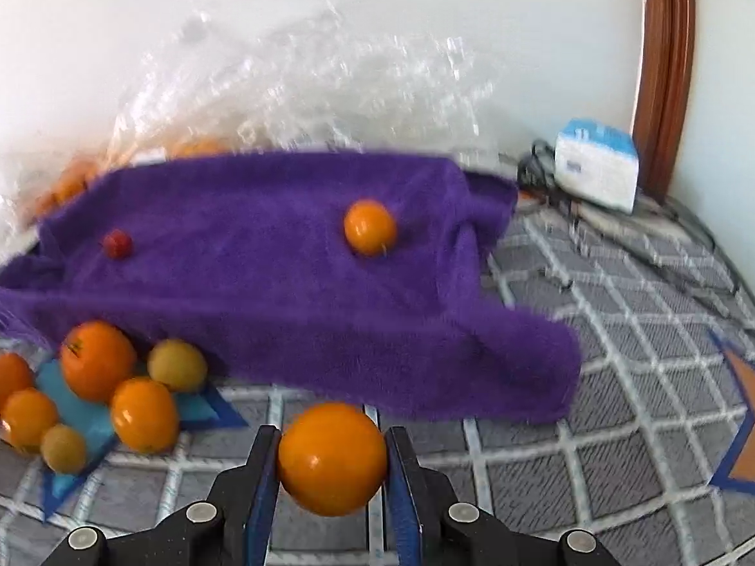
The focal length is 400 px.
Should I tell a person facing the camera to turn to their left from the small orange at (333, 463) to find the small red fruit at (118, 246)? Format: JSON
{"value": "no"}
To shift a digital zoom from framing the small orange at (333, 463) to framing the small red fruit at (118, 246), which horizontal direction must the view pan in the image, left or right? Format: JSON
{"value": "left"}
With depth measured from the camera, does `depth(the small red fruit at (118, 246)) < depth(the small orange at (333, 463))` hold? Format: JSON
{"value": "no"}
